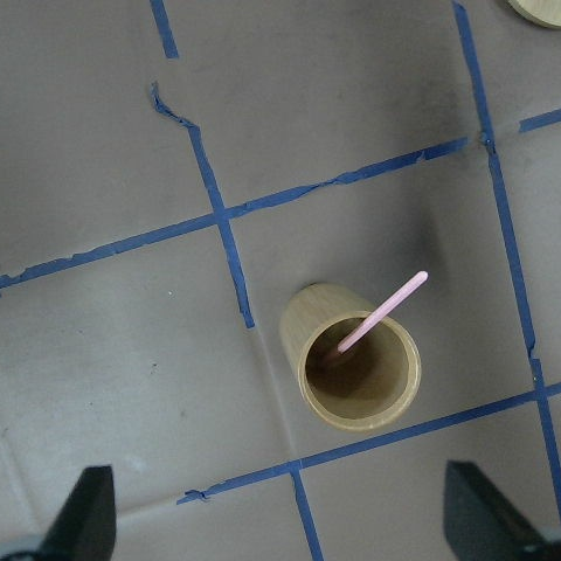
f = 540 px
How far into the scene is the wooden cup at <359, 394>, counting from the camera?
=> About 404 mm from the camera.
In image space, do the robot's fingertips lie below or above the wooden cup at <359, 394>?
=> In the picture, the robot's fingertips are below the wooden cup at <359, 394>.
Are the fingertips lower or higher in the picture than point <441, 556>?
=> In the picture, the fingertips appear higher than point <441, 556>.
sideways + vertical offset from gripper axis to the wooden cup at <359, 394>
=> Shift 79 mm right and 50 mm down.
